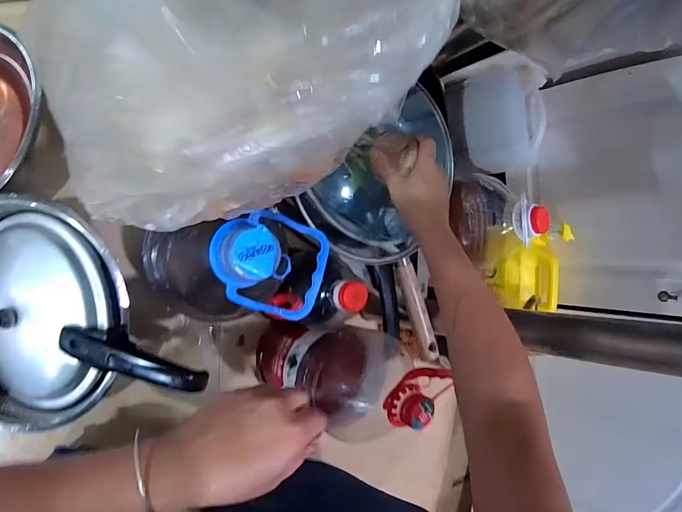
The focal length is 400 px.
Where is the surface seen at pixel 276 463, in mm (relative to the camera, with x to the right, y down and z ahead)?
(-37, 130, 224)

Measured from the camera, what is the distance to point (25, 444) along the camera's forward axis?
1.472 ft

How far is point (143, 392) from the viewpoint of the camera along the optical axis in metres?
0.551

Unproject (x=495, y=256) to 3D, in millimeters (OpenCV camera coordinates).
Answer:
(276, -2, 674)

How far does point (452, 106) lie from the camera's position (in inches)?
30.68

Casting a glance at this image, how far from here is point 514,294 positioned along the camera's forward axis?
0.688 metres

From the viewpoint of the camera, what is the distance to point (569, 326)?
383mm

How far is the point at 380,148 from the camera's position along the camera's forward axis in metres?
0.463

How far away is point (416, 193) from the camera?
0.410 metres

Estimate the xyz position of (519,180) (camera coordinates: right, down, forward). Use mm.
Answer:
(388, -161, 791)

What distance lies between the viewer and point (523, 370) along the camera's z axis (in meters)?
0.307

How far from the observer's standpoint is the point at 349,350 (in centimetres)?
55.1
